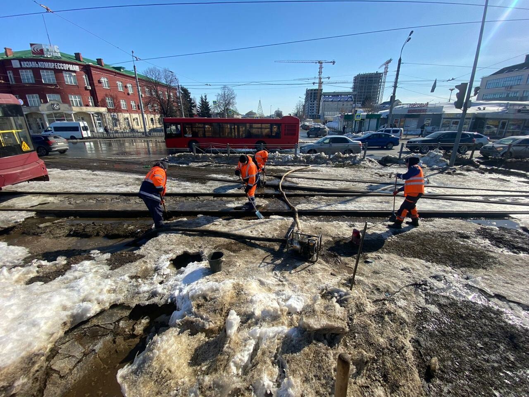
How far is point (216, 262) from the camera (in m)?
3.723
